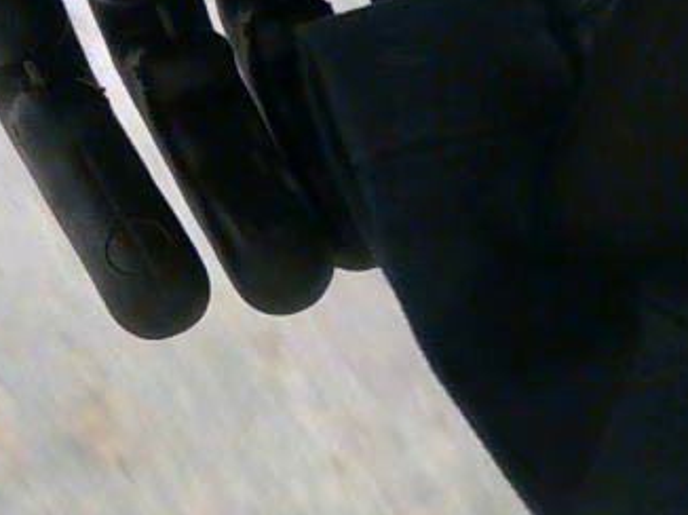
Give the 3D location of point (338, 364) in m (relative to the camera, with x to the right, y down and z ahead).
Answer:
(-0.003, 0.067, 0.512)

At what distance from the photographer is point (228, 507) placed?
1.564 ft

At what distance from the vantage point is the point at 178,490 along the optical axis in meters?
0.477

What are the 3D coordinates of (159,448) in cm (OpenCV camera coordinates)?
(-10.8, 11.3, 48.4)

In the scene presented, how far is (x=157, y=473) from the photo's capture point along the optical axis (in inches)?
18.88

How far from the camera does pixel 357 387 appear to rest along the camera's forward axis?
20.01 inches

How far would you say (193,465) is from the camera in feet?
1.585

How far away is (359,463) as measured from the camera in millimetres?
493

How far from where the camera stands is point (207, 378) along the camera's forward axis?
0.501m

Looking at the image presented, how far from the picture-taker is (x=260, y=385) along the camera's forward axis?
50.3 cm

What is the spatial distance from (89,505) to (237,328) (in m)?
0.134

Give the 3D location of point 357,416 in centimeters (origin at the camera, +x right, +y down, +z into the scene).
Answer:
(0.9, 9.8, 50.2)

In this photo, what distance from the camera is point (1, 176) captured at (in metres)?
0.530

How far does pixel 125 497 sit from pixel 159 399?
0.059 metres
